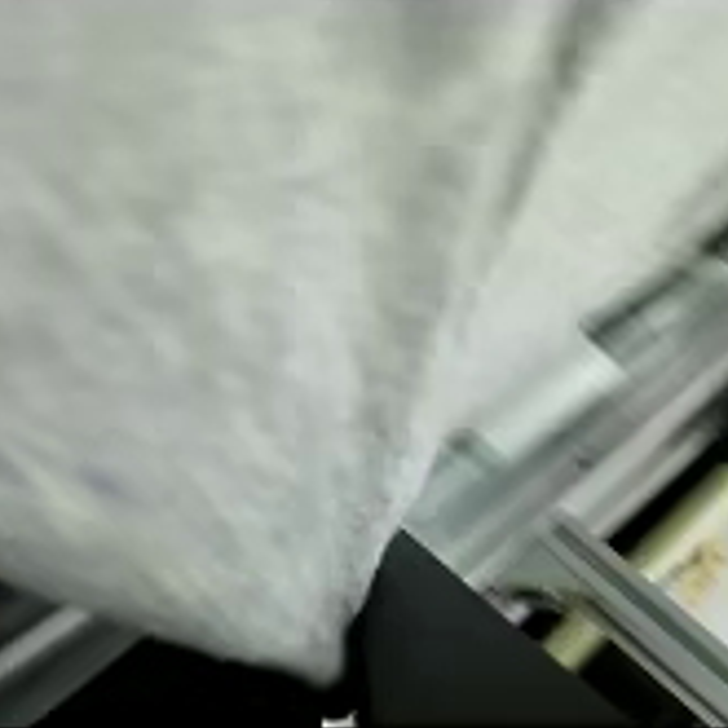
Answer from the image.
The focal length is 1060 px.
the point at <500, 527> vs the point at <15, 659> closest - The point at <15, 659>.
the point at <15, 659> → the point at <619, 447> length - 29.4cm.
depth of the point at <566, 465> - 42.4cm.
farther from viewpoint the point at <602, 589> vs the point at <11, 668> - The point at <602, 589>.
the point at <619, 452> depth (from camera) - 46.5cm.
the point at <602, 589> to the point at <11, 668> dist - 23.3cm.
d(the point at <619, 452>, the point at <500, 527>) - 8.9cm.
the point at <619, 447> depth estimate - 46.2cm.
